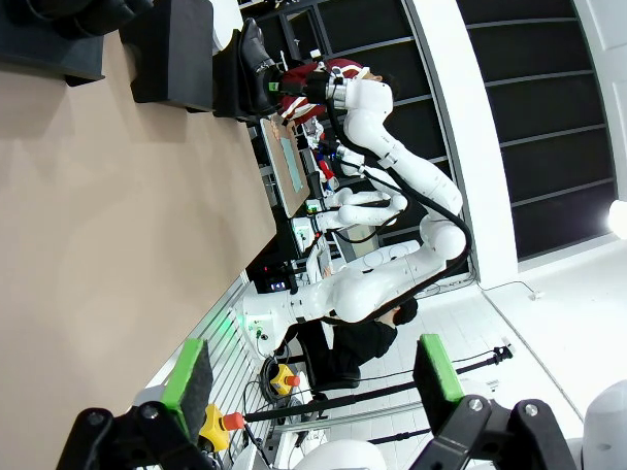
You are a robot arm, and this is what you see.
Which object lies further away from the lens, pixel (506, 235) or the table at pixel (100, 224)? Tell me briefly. That would be pixel (506, 235).
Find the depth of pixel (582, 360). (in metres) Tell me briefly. Somewhere near 2.30 m.
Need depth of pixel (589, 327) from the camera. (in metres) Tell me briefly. The camera is 2.61 m from pixel (589, 327).
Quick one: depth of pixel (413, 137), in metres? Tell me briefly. Approximately 4.44 m.
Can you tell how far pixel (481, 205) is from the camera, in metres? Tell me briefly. Roughly 4.14 m.
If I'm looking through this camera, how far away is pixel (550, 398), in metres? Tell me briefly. Its depth is about 2.12 m.
